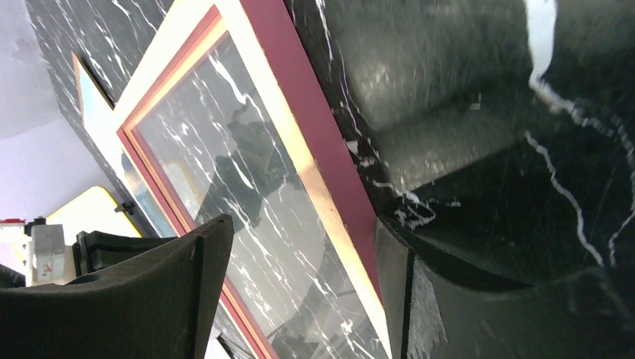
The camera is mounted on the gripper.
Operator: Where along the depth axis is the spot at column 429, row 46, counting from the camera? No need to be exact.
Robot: The camera is 10 centimetres from the spot at column 429, row 46.
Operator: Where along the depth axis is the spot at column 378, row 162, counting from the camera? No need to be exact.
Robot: The camera is 14 centimetres from the spot at column 378, row 162.
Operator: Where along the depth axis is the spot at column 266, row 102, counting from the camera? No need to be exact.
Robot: The camera is 14 centimetres from the spot at column 266, row 102.
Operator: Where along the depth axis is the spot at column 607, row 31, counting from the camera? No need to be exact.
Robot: The camera is 7 centimetres from the spot at column 607, row 31.
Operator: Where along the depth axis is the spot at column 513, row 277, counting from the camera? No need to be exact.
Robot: The camera is 12 centimetres from the spot at column 513, row 277.
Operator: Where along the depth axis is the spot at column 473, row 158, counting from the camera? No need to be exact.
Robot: The camera is 11 centimetres from the spot at column 473, row 158.
